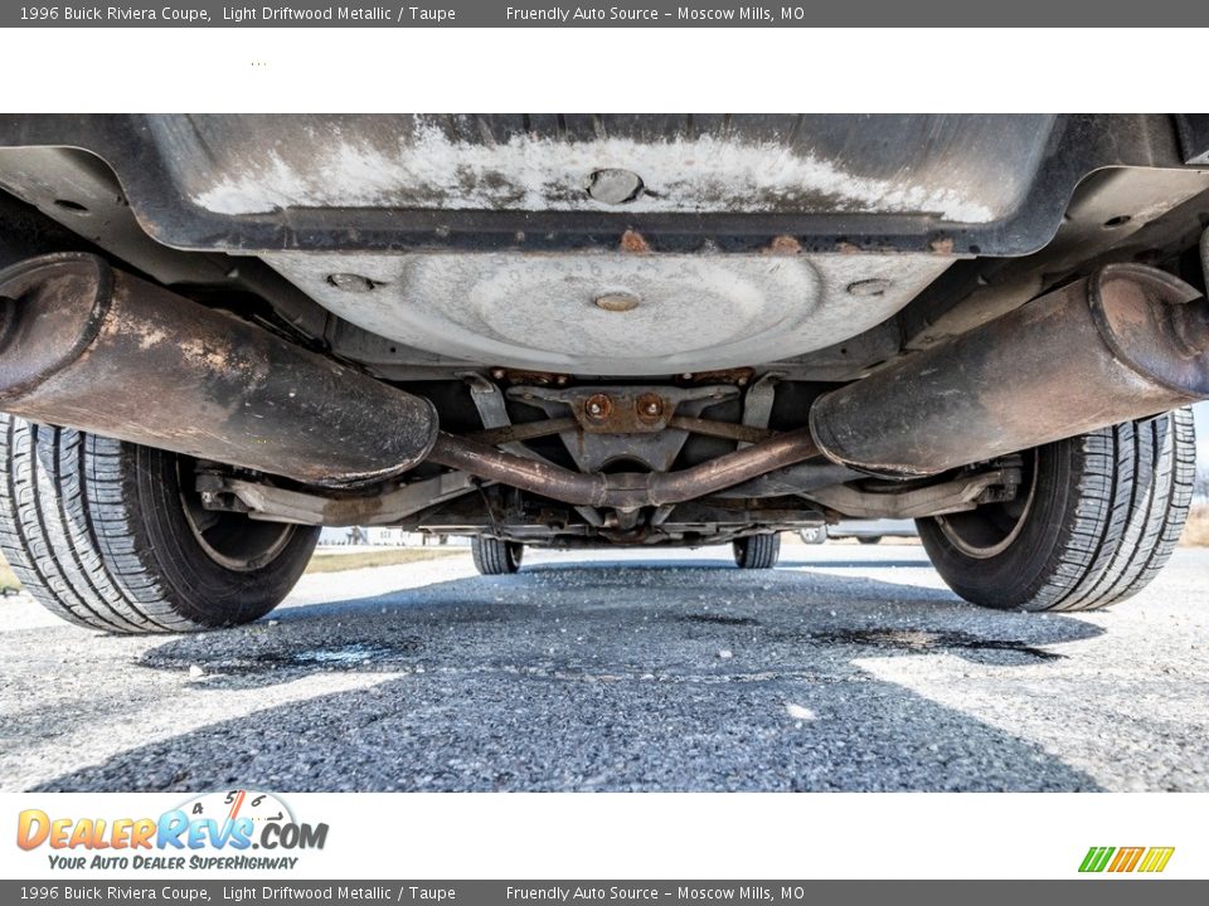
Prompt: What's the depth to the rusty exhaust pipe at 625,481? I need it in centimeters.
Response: Approximately 89 cm

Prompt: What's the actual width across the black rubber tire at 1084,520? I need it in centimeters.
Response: Approximately 21 cm

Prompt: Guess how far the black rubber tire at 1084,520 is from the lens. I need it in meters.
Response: Approximately 0.87 m

